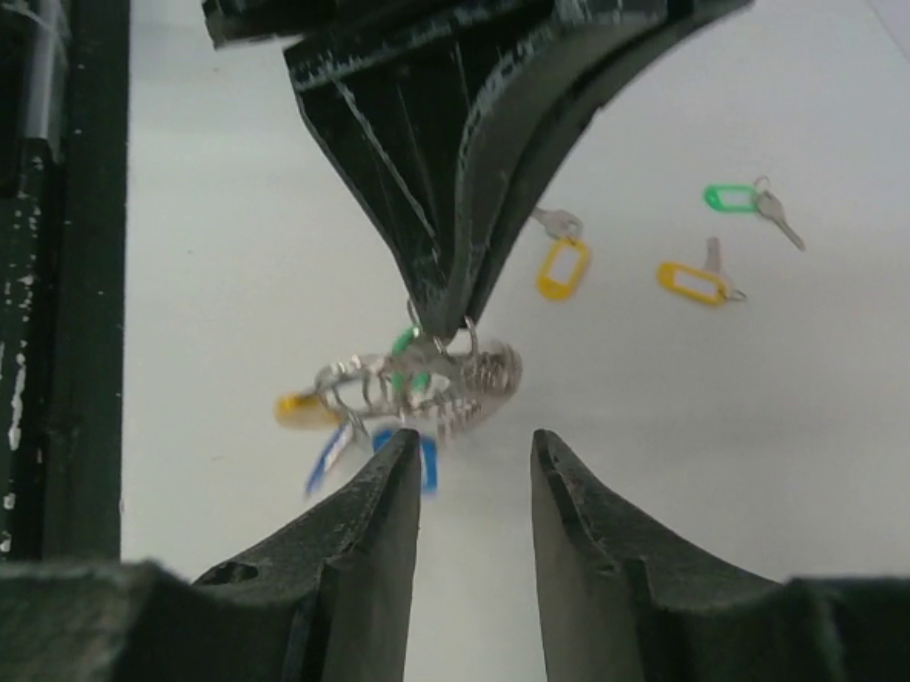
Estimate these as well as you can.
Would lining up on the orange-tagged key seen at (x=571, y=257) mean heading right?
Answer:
yes
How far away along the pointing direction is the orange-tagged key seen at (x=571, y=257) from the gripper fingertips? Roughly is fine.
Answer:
roughly 234 millimetres
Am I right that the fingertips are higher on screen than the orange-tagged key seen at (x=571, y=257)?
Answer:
no
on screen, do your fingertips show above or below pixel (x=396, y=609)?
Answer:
above
